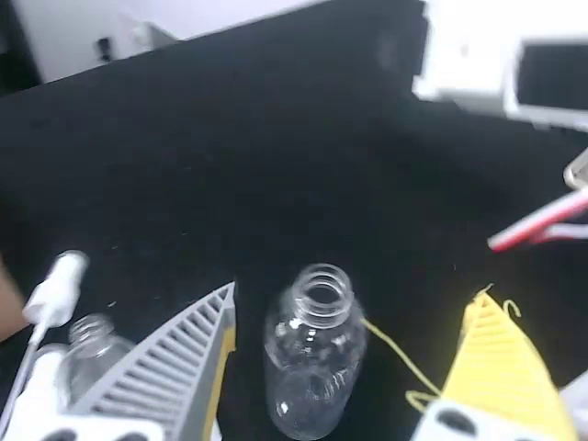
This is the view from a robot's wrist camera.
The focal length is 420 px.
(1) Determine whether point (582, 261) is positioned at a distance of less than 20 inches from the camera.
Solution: Yep
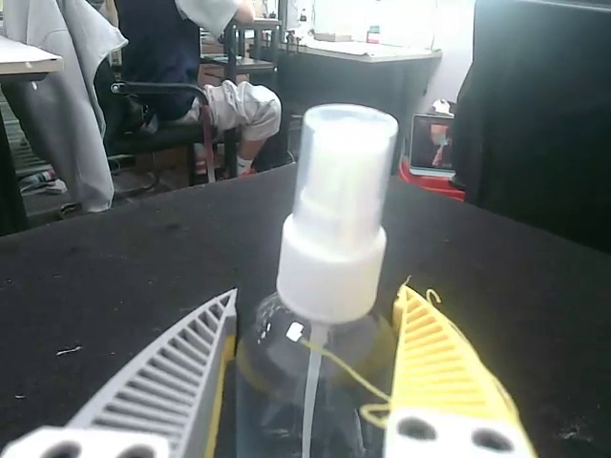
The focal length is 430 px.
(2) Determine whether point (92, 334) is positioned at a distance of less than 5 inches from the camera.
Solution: Nope
